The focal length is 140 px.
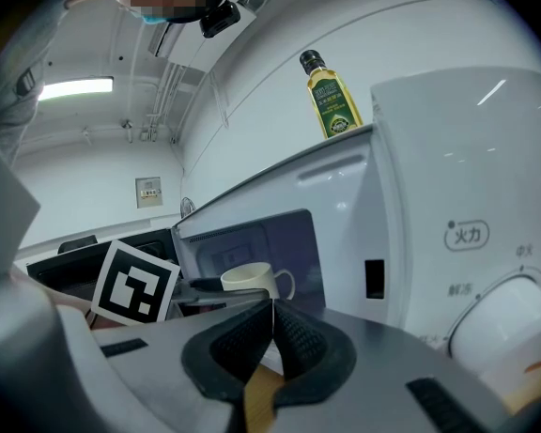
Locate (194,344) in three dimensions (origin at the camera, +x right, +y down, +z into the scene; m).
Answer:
(-0.035, 0.056, 0.045)

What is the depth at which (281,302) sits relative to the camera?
0.305 feet

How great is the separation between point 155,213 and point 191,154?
1.186 meters

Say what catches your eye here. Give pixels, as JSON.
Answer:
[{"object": "round white knob", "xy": [506, 333]}]

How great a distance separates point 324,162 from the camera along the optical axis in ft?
0.228

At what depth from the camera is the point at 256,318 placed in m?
0.079

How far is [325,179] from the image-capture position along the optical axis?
0.233ft

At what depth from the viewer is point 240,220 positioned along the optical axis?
0.120m

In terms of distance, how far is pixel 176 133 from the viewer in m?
2.362

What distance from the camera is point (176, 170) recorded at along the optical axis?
2.448 meters

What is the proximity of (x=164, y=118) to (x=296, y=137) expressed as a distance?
2555 mm

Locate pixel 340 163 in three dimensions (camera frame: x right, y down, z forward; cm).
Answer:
(3.5, -2.7, 6.5)

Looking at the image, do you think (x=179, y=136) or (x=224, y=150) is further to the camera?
(x=179, y=136)

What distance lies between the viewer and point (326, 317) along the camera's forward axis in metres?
0.070

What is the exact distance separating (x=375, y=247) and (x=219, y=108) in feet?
6.267

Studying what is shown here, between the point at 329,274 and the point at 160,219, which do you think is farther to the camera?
the point at 160,219

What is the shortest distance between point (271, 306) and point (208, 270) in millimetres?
264
